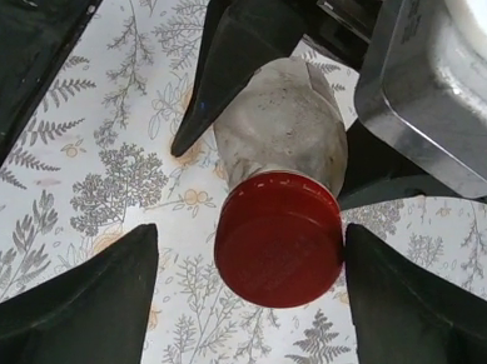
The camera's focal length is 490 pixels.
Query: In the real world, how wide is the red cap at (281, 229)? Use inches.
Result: 1.5 in
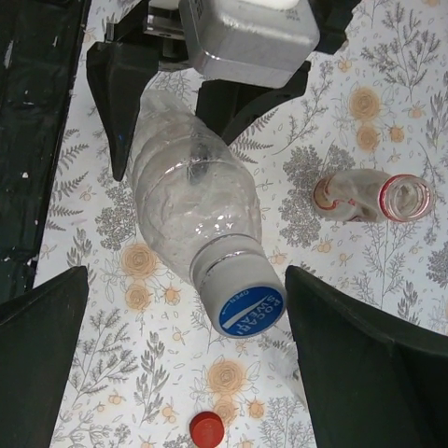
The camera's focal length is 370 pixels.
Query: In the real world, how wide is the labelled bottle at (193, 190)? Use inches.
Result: 2.3 in
